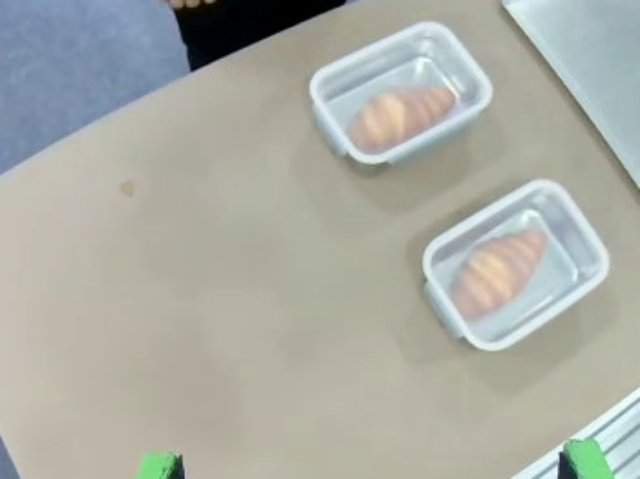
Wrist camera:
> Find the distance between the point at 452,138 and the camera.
77.8 centimetres
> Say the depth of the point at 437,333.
70.6 centimetres
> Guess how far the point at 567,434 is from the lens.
67.2 centimetres
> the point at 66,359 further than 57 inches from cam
No
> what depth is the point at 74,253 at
71.9 centimetres
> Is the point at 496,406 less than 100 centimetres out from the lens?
Yes
